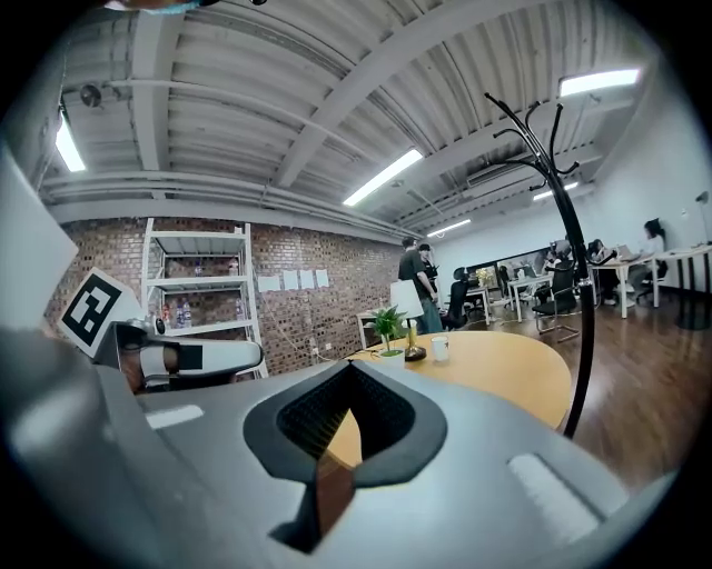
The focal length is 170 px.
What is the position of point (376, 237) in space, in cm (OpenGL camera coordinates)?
(60.3, 105.5, -410.7)

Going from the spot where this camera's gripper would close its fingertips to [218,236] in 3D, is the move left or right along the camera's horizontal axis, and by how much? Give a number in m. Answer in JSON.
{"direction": "left", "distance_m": 1.315}

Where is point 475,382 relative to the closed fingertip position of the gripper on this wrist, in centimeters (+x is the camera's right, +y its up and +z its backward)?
(40.7, -28.2, -32.2)

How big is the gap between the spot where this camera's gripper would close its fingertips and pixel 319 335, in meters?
2.689

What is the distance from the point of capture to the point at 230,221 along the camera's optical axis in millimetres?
2011

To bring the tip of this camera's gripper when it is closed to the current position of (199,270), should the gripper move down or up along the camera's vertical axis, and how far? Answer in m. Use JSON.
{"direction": "up", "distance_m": 0.153}

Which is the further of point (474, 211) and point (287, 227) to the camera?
point (474, 211)

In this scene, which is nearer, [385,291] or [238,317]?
[238,317]

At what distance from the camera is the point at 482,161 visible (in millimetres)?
2247

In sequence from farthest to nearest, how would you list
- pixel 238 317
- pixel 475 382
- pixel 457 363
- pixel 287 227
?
pixel 287 227 > pixel 238 317 > pixel 457 363 > pixel 475 382

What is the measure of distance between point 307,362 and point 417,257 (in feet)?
7.206

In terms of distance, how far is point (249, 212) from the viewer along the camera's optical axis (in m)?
2.233

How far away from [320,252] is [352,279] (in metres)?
0.815

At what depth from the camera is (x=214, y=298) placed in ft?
5.666

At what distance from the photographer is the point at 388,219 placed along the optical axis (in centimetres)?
433.6

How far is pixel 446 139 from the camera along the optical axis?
1.828m

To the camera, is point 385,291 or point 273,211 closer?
point 273,211

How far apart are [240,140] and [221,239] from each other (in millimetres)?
1193

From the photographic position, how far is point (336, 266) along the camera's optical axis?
3140mm

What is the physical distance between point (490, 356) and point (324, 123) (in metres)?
2.123

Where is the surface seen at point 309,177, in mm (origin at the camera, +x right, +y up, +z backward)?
(-654, 1589, -2358)

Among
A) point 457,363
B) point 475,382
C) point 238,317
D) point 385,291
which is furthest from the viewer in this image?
point 385,291

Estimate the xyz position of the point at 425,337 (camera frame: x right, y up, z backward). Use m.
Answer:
(0.494, -0.388, -1.060)

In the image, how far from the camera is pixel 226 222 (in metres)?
1.963

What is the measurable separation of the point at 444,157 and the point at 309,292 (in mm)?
2963

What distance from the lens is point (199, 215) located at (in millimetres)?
1743

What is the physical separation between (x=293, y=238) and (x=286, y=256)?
0.339 meters
